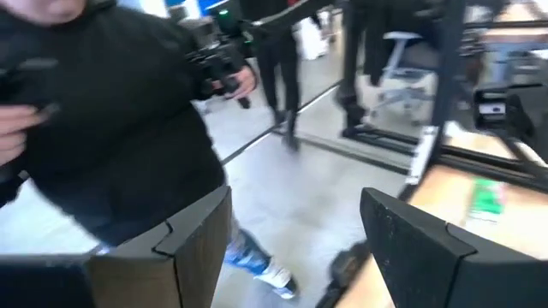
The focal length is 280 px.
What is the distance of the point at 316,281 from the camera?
1.407m

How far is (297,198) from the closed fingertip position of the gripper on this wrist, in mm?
1854

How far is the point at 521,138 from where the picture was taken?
0.281m

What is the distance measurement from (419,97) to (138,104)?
9.048 feet

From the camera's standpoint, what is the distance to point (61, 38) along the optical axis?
43.2 cm

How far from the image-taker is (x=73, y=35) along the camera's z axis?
443 millimetres

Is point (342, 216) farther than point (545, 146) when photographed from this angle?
Yes

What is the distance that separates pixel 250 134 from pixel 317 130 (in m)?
0.664

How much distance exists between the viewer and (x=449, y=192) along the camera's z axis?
64.8 cm

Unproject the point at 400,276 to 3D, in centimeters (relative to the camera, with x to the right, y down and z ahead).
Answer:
(3.7, 3.6, 8.0)

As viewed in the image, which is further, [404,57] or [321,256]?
[404,57]

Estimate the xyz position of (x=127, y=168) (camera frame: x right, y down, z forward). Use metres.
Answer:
(-0.279, 0.032, 0.531)

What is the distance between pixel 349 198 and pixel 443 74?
1317mm

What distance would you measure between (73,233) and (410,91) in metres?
3.105

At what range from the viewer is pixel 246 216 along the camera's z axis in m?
1.873

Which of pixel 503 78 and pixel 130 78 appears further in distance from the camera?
pixel 503 78

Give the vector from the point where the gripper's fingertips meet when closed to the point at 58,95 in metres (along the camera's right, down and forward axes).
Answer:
(-0.344, -0.107, 0.319)

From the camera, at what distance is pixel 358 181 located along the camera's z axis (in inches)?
76.92

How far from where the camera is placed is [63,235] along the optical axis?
2004 millimetres

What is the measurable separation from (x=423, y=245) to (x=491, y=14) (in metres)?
2.215

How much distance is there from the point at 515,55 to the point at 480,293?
6.587 ft

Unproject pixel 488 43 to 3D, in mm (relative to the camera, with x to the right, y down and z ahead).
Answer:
(1205, -610, 1536)

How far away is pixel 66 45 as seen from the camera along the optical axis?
0.437m

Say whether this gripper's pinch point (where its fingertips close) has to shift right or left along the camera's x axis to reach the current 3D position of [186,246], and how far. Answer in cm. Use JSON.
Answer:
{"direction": "left", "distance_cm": 3.0}

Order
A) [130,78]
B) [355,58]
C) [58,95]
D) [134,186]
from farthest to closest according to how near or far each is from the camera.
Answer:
[355,58] → [134,186] → [130,78] → [58,95]

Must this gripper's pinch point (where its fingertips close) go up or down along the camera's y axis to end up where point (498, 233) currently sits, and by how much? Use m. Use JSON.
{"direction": "down", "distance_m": 0.140}

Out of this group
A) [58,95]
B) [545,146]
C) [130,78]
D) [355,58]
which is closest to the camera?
[545,146]
